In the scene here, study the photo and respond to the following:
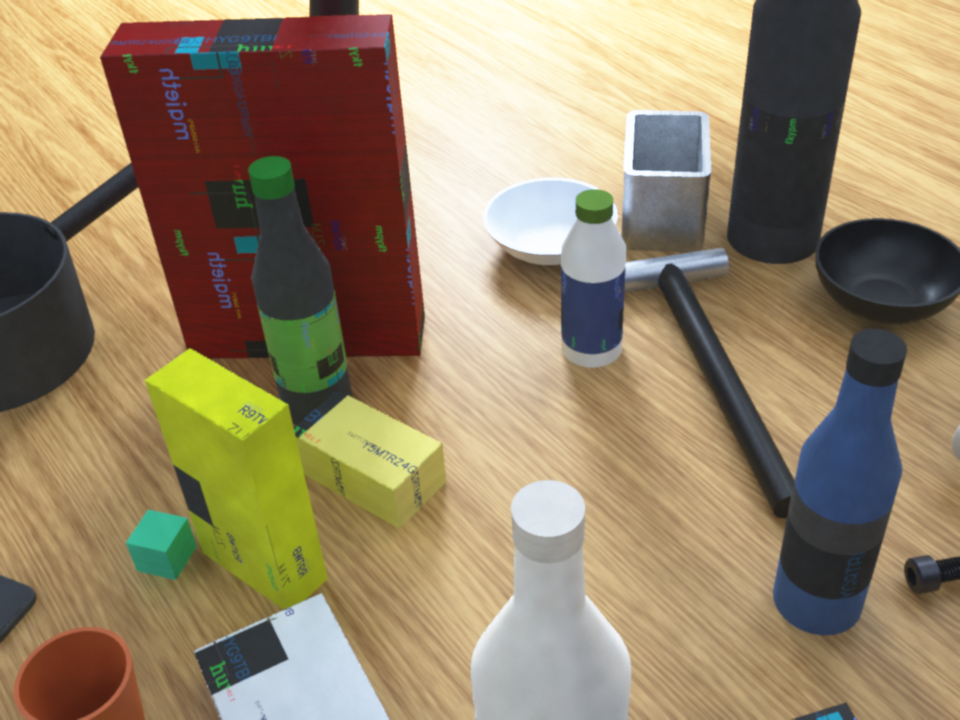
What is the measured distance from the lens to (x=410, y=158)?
4.053ft

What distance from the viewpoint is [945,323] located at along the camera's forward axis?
38.79 inches

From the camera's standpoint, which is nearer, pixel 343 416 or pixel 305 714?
pixel 305 714

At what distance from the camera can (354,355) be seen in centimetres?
99.0

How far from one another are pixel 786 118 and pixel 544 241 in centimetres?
25.9

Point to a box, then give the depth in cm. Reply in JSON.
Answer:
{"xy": [245, 114], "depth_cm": 83.5}

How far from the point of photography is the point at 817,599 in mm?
732

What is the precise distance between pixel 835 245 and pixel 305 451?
0.52 meters

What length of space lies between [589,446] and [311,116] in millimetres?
333

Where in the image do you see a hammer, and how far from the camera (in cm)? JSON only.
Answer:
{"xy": [716, 362], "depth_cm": 92.6}

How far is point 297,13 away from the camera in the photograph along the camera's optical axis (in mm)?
1530

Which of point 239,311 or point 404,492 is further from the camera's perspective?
point 239,311

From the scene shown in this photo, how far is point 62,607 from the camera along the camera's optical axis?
805 millimetres

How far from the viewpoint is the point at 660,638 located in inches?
29.92

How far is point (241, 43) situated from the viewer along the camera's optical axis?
81.1cm

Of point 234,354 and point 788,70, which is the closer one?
point 788,70

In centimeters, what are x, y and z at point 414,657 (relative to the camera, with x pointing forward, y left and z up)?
(75.9, 4.4, -20.0)

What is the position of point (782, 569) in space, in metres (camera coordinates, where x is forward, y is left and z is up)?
(0.749, -0.201, -0.139)

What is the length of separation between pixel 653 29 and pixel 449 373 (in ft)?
2.25
